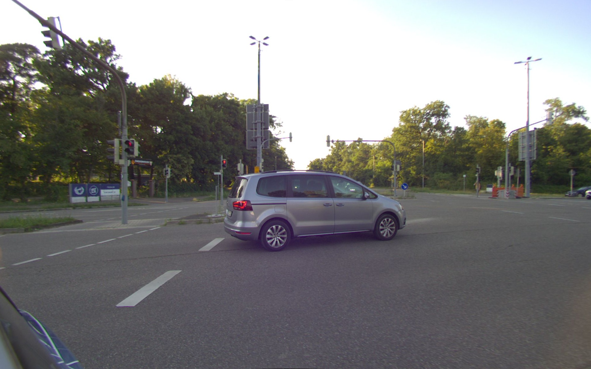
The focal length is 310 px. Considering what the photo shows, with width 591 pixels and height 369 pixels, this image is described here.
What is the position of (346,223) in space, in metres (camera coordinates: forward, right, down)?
(7.16, 1.29, 0.90)

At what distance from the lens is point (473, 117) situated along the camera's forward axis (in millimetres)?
77624

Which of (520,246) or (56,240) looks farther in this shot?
(56,240)

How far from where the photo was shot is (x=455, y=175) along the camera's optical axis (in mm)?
61777

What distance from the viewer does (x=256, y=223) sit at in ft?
21.7

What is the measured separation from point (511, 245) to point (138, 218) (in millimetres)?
13274

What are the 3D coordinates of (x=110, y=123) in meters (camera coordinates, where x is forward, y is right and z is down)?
(29.78, -17.52, -5.63)

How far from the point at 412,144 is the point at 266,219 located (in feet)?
236

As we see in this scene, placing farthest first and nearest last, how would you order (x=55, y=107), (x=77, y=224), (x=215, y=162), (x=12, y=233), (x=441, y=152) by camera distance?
(x=441, y=152) > (x=215, y=162) > (x=55, y=107) > (x=77, y=224) > (x=12, y=233)

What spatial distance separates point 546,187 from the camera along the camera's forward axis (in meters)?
47.5

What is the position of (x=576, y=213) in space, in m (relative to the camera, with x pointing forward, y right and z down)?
(14.11, 13.10, 1.35)

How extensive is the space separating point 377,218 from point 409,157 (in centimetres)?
6635

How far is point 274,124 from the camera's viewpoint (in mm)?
66162

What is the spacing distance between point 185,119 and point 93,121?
1196cm

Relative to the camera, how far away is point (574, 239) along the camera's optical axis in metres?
7.34

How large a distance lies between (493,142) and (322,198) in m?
59.4

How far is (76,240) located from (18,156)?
19729 mm

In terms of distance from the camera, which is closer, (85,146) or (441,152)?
(85,146)

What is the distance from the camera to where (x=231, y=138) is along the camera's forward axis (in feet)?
160

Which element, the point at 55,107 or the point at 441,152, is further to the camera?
the point at 441,152

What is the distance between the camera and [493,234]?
8.12 meters

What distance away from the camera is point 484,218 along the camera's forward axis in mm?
11618

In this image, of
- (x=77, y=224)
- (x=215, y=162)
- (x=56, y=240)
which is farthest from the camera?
(x=215, y=162)
